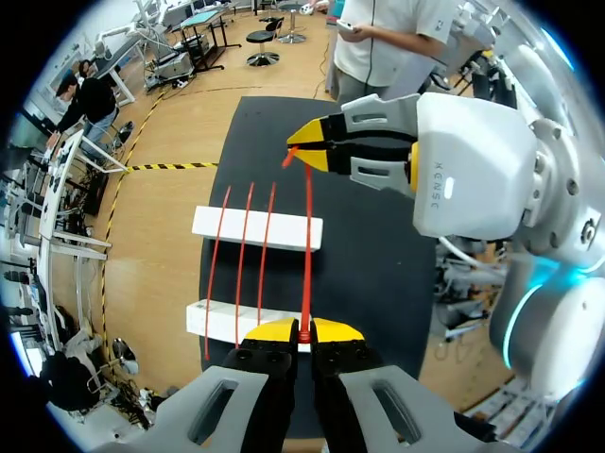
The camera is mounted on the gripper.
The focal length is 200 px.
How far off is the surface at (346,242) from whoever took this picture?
Around 52.3 centimeters
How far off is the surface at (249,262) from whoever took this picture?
Around 49.4 centimeters
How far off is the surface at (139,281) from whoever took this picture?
Around 112.7 centimeters
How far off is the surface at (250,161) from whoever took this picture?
Around 53.8 centimeters
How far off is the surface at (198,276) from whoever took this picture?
Around 118.8 centimeters
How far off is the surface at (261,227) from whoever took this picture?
Around 39.9 centimeters
